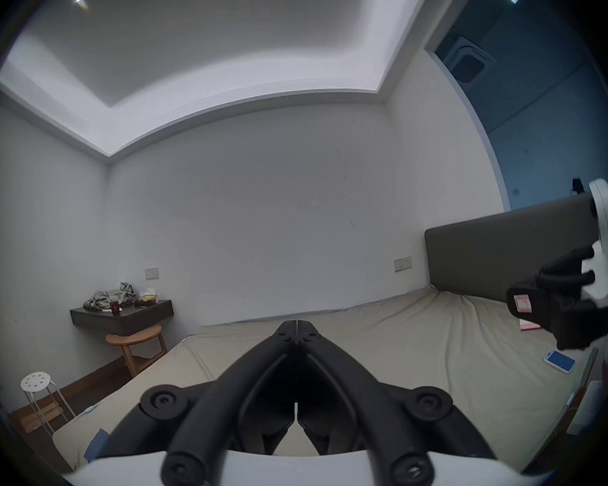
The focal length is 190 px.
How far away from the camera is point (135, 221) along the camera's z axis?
1.407m

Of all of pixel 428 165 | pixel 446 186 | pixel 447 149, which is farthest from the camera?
pixel 428 165

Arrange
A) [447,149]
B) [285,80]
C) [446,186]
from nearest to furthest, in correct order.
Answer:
[447,149], [446,186], [285,80]

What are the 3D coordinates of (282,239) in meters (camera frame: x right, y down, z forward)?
(-0.166, -0.023, 1.470)

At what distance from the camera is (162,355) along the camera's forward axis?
101.5 centimetres

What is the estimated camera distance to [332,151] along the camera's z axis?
5.024 ft

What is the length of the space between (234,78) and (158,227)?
5.251 ft

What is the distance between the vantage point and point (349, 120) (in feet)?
5.132

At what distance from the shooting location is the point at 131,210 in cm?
141.0

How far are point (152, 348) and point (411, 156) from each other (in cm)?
278.9

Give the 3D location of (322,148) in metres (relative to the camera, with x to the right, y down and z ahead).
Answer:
(0.165, -0.807, 1.529)

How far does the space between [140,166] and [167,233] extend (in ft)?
2.885

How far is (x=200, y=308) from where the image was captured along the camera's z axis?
1409mm

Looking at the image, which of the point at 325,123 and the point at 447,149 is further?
the point at 325,123

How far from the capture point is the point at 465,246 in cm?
101.0

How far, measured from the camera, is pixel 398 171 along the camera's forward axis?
61.02 inches

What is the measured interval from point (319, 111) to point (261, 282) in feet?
5.335

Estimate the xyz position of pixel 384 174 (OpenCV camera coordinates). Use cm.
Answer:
(71.5, -59.7, 154.1)

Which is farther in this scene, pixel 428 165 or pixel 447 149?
pixel 428 165

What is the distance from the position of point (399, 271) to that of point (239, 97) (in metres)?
2.185

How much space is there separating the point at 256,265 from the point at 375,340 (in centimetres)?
99.0

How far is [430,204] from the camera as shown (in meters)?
1.400
